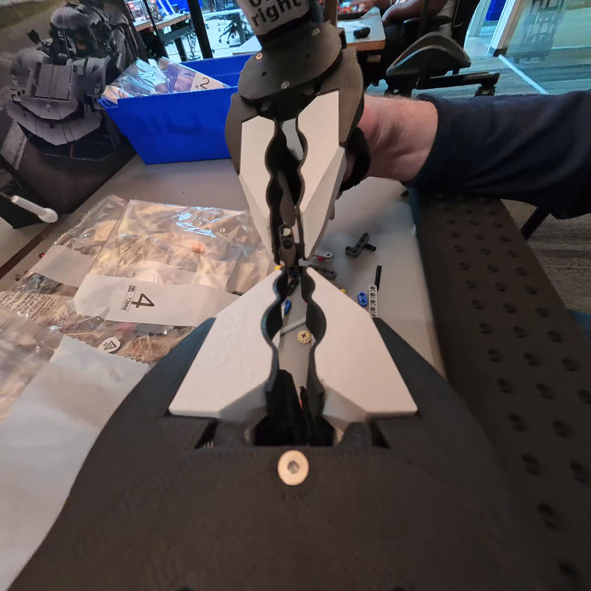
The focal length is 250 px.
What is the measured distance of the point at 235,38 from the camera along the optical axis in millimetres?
4156

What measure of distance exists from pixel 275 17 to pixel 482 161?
8.99 inches

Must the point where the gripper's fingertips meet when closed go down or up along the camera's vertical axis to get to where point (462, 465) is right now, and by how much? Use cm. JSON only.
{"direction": "down", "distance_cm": 5.2}

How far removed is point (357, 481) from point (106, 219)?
0.397 meters

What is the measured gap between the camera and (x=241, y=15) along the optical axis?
3979 millimetres

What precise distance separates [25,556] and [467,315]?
260 mm

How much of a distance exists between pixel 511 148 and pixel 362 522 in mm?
332

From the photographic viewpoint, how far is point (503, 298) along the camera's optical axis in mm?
203

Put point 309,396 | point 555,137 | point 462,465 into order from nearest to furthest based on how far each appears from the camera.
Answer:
point 462,465, point 309,396, point 555,137

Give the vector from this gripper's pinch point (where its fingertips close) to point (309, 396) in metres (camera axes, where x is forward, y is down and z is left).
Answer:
(0.031, 0.090, -0.010)

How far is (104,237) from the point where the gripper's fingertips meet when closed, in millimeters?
285

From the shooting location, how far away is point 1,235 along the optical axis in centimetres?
37.1

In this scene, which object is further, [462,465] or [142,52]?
[142,52]

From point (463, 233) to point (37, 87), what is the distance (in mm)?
572

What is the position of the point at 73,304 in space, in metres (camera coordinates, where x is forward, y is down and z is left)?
(0.208, 0.007, 0.187)

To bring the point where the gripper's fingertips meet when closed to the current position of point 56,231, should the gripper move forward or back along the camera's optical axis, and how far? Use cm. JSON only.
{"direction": "forward", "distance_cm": 21.0}

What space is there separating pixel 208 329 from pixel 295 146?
0.153 m

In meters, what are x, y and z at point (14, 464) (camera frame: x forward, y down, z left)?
(0.083, 0.057, 0.094)

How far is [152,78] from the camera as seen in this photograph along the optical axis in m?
0.458

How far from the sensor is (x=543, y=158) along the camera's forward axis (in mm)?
239

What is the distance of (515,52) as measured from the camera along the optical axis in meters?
2.865

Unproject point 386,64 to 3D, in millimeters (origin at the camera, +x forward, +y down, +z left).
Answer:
(1307, -1219, -479)

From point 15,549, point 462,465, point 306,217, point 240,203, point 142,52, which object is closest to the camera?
point 462,465

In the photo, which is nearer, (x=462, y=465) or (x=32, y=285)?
(x=462, y=465)

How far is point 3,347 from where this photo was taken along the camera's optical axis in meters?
0.223

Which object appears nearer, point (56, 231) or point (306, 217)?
point (306, 217)

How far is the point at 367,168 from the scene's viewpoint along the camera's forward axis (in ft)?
0.615
